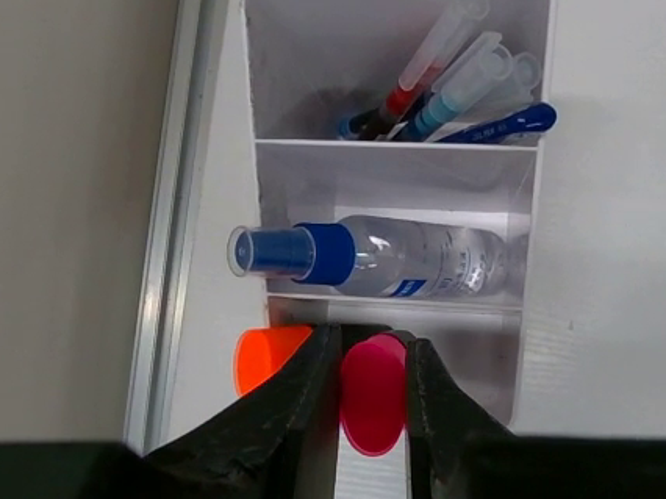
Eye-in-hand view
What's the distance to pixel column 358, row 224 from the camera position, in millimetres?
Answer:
approx. 228 mm
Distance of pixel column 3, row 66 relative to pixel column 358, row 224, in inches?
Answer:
approx. 7.0 in
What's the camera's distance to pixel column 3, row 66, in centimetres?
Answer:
approx. 28.7 cm
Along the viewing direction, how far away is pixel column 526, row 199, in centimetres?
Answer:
approx. 21.7 cm
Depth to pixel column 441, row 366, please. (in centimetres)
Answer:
approx. 10.9 cm
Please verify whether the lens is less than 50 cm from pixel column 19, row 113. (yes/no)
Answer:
yes
